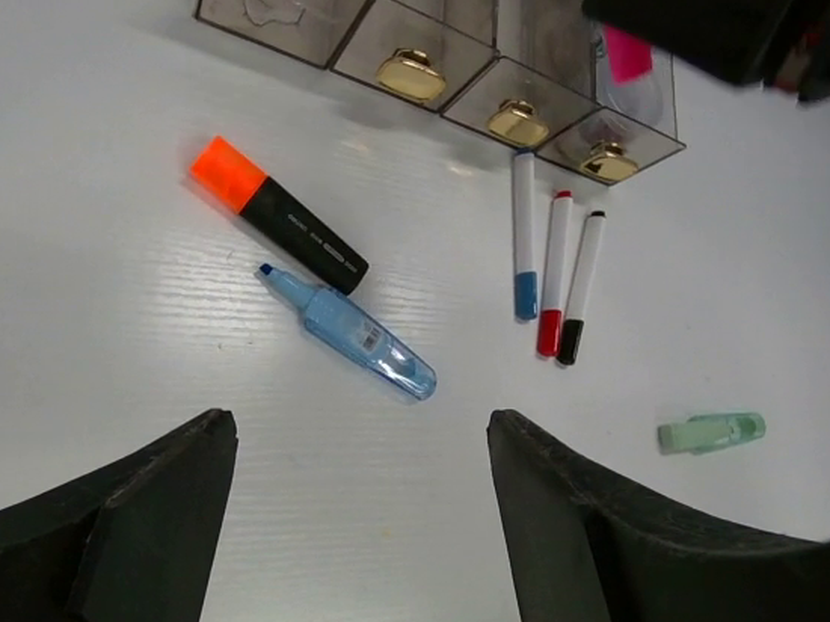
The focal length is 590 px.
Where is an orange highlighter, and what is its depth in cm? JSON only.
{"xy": [246, 189], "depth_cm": 30.0}
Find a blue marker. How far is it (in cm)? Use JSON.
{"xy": [326, 310], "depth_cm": 31.3}
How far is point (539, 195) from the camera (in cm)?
41.8
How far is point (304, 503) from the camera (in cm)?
30.0
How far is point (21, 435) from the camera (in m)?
0.248
